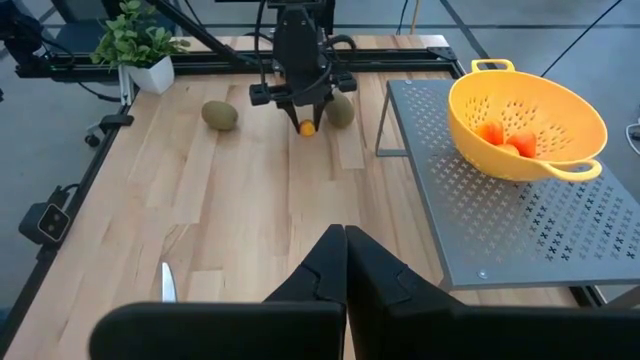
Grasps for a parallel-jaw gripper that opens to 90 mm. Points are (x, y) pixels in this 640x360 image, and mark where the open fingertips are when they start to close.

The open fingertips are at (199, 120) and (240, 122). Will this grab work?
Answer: Yes

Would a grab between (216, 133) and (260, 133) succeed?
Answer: No

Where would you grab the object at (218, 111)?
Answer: [[199, 116], [242, 122]]

